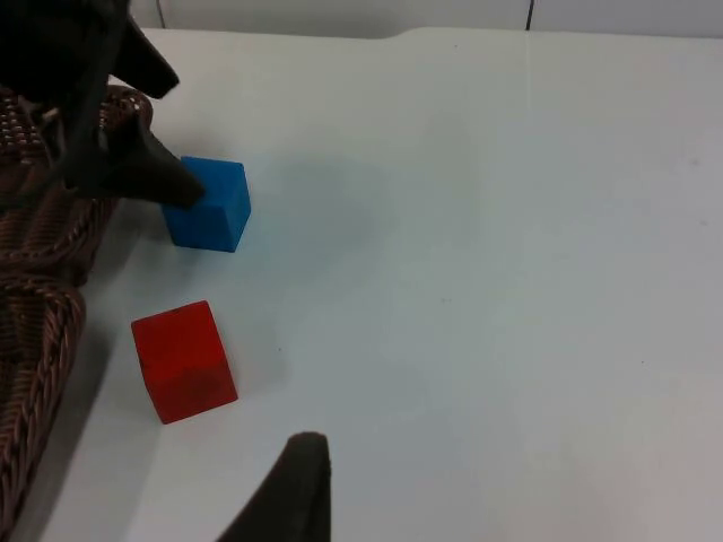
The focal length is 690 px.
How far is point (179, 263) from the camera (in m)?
0.517
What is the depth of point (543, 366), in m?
0.450
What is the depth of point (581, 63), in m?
0.679
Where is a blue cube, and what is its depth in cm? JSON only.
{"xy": [211, 226], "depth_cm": 50.4}
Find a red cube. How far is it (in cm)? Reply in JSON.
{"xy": [184, 366], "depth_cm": 39.8}
